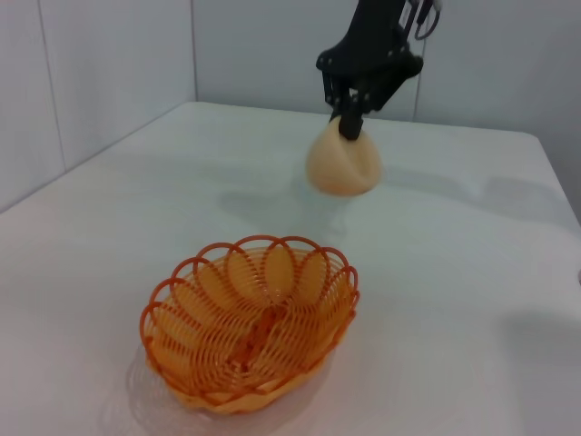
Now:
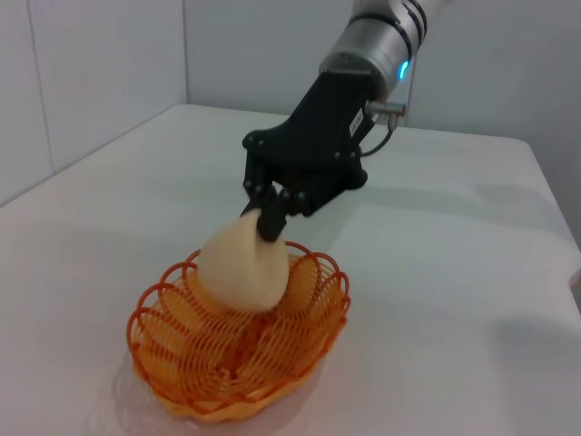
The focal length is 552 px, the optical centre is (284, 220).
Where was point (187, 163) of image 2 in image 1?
[196, 160]
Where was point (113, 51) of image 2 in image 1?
[123, 49]
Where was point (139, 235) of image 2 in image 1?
[150, 232]
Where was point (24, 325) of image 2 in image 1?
[39, 320]
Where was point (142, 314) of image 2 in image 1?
[155, 308]
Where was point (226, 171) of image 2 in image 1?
[235, 167]
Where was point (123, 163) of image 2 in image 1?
[134, 161]
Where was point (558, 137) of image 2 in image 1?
[567, 131]
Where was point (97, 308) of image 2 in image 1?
[110, 303]
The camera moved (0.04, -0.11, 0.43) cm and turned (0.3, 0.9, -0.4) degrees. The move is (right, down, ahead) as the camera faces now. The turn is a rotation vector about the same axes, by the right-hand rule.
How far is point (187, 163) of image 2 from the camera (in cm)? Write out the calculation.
Same point in image 1: (196, 160)
Lens distortion: small
With the camera's turn undone = (196, 160) rotated by (-0.3, -0.9, 0.4) degrees = (188, 162)
Disparity in x = 188 - 187 = 1 px, too small to triangulate
Estimated depth: about 68.0 cm
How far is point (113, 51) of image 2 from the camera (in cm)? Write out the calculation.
Same point in image 1: (123, 49)
Lens distortion: small
With the camera's turn undone = (123, 49) rotated by (-0.3, -0.9, 0.4) degrees = (115, 50)
Disparity in x = 115 - 113 = 2 px, too small to triangulate
Estimated depth: about 69.2 cm
